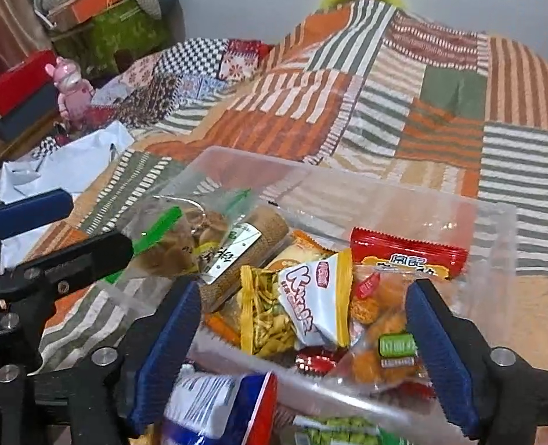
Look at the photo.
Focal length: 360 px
Euclidean the surface at (31, 176)–the surface at (67, 152) - 106 mm
green zip strip (x, y) - (159, 230)
the red pack at (408, 256) ↔ the surface at (352, 53) distance - 399 mm
closer one (the surface at (40, 91), the surface at (259, 406)) - The surface at (259, 406)
